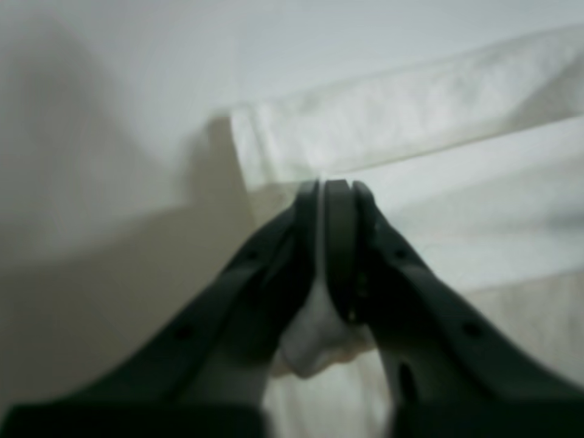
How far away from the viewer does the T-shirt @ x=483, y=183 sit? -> approximately 15.3cm
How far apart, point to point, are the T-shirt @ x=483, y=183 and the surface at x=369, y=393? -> approximately 12.3cm
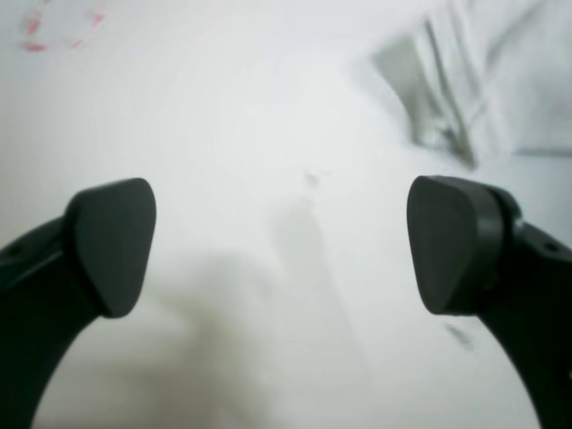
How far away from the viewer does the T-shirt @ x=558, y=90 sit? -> approximately 20.5cm
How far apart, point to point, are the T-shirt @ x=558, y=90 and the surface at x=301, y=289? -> approximately 20.9cm
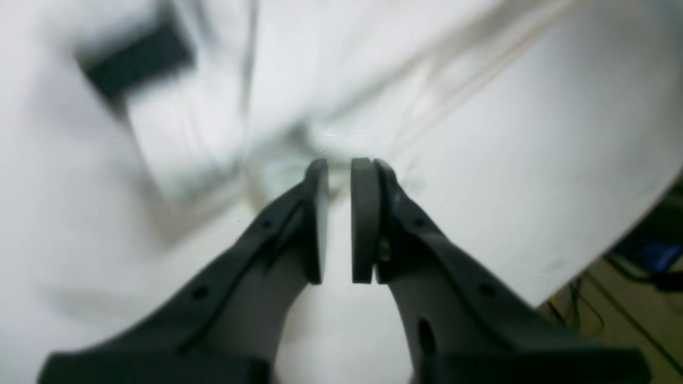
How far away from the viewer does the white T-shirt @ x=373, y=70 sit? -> approximately 15.7cm
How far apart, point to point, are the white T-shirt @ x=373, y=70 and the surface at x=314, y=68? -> approximately 3.2cm
